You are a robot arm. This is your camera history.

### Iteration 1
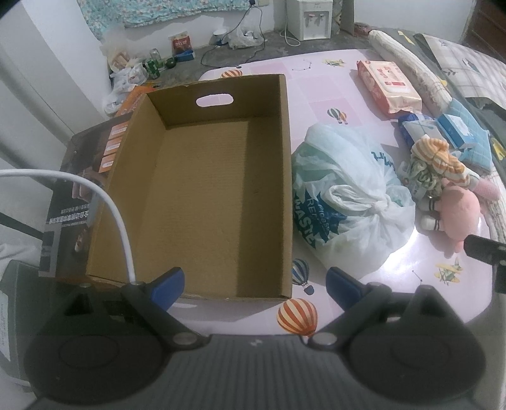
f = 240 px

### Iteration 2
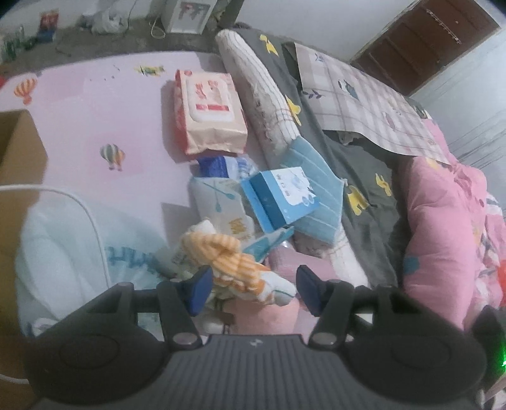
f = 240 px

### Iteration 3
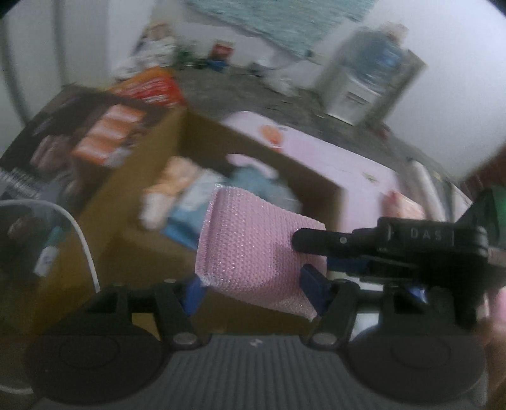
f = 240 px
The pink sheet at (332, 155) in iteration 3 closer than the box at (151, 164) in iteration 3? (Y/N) N.
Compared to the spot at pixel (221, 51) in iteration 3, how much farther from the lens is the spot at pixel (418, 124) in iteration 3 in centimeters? About 28.2 centimetres.
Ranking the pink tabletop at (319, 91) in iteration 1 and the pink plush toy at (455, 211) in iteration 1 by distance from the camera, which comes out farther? The pink tabletop.
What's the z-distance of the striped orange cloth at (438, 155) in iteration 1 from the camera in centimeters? About 26.9 centimetres.
